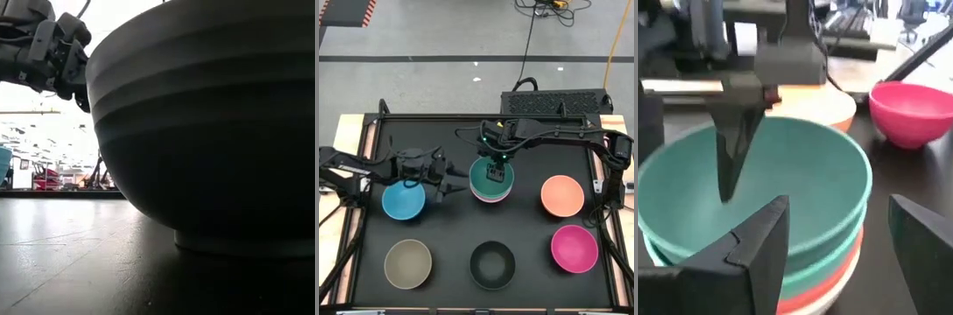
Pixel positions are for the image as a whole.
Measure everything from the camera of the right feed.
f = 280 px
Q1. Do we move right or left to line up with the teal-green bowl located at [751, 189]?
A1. left

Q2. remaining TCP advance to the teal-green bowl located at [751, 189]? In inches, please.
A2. 5.0 inches

